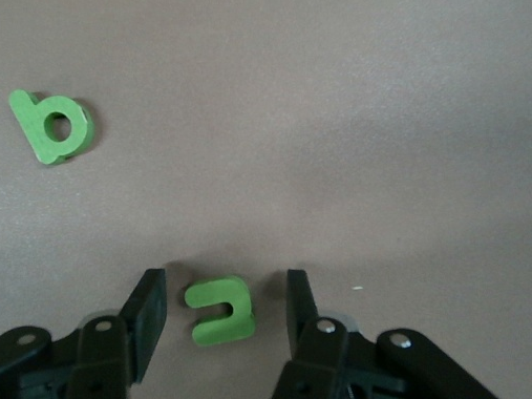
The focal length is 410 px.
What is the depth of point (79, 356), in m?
0.098
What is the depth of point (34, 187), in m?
0.162
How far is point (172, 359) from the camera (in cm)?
15.8
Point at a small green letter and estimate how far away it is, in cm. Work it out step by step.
Position in the image: (35, 114)
Opposite edges: (25, 133), (79, 105)
Size in pixels = √((79 − 25)² + (133 − 105)²) = 61 px
Physical size ≈ 2.4 cm
Distance = focal length × physical size ÷ size in pixels = 410 × 2.4 ÷ 61 = 16.1 cm
